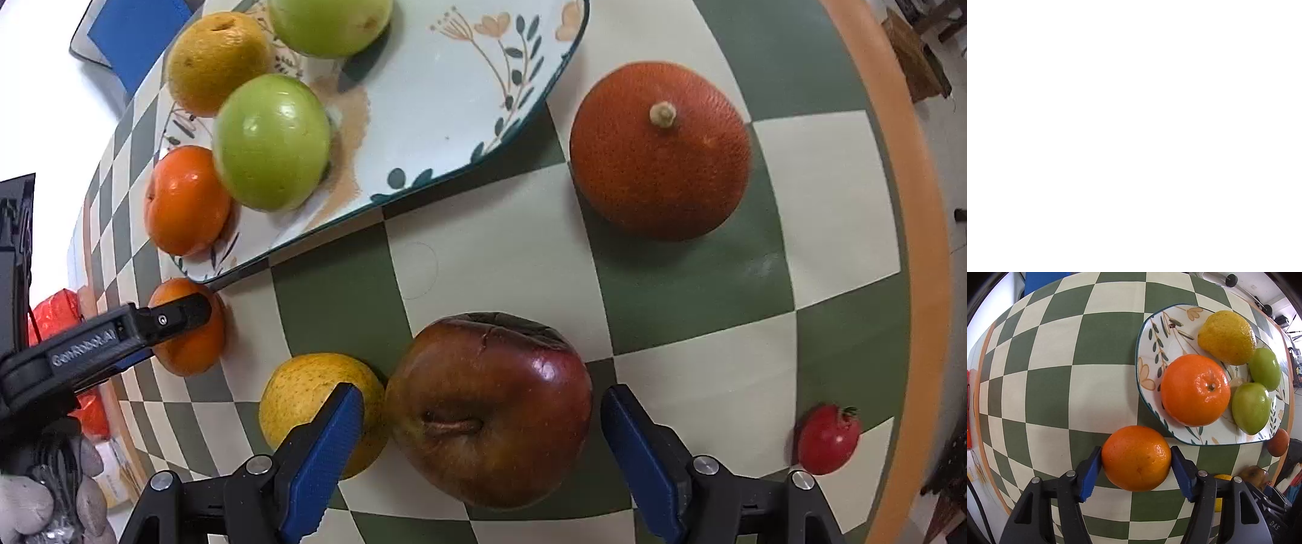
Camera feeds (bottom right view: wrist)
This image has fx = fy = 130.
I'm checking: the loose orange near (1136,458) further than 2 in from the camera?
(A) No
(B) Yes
(B)

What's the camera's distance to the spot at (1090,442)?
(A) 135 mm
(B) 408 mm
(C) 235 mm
(A)

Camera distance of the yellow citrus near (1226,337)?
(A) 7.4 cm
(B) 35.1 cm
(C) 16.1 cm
(A)

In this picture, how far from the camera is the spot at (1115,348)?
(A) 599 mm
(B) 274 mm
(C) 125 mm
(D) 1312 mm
(C)

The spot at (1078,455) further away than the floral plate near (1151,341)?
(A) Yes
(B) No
(A)

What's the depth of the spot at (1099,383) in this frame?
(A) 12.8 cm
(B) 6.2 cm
(A)

